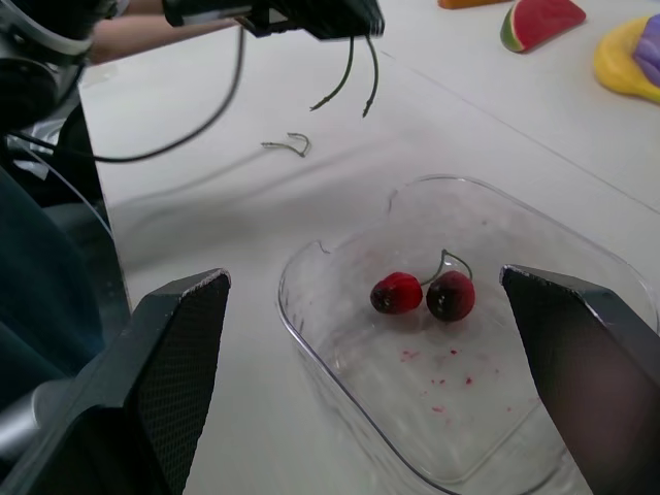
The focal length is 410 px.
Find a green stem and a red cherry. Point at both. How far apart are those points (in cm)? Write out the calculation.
Green stem: pixel (446, 253), depth ≈ 29.3 cm
Red cherry: pixel (397, 294), depth ≈ 26.0 cm
Gap in the image plane ≈ 4.8 cm
Depth gap = 29.3 - 26.0 = 3.3 cm
Straight-line distance = sqrt(gap in the image plane^2 + depth gap^2) = sqrt(4.8^2 + 3.3^2) = 5.8 cm
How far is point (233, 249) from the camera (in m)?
0.33
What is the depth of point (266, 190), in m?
0.38
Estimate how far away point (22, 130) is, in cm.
30.0
